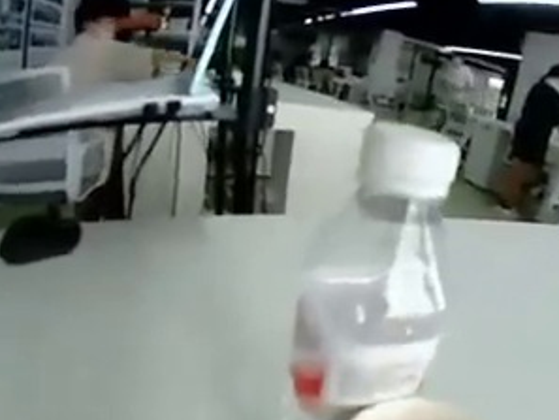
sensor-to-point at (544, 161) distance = 267cm
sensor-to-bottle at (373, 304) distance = 12cm
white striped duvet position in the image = not found
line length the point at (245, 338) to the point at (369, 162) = 20cm
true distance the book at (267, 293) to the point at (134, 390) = not in view
